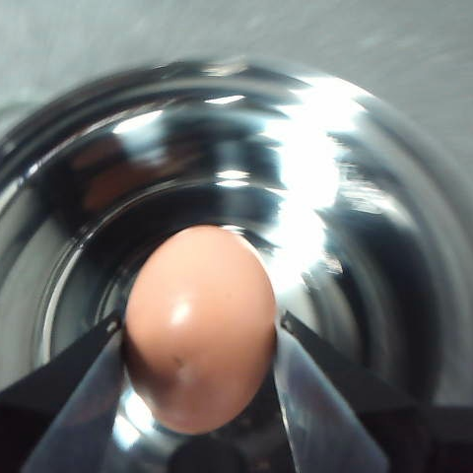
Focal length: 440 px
viewer distance to the egg - 10 centimeters
width of the egg in scene - 4 centimeters
